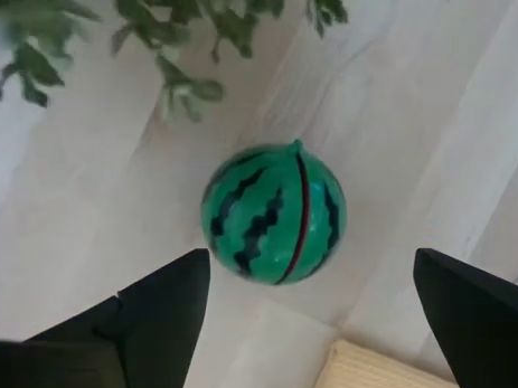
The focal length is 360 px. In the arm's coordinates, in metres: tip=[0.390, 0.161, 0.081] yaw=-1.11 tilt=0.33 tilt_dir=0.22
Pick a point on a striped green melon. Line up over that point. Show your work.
Striped green melon: pixel (274, 213)
Going straight down, the gripper lands at: (303, 251)
Gap right in the picture ≈ -0.010 m
Gap up in the picture ≈ 0.015 m
Picture right, in the arm's axes = (cos(yaw), sin(yaw)) = (cos(-1.11), sin(-1.11)) = (0.445, -0.896)
Picture up, in the arm's axes = (-sin(yaw), cos(yaw)) = (0.896, 0.445)
Move = gap right × picture right + gap up × picture up = -0.010 × (0.445, -0.896) + 0.015 × (0.896, 0.445) = (0.009, 0.016) m
Target = tip + move = (0.390, 0.161) + (0.009, 0.016) = (0.399, 0.177) m
Distance to move = √(0.009² + 0.016²) = 0.018 m
Lined up already (within 0.02 m)? 0.018 < 0.02, so yes
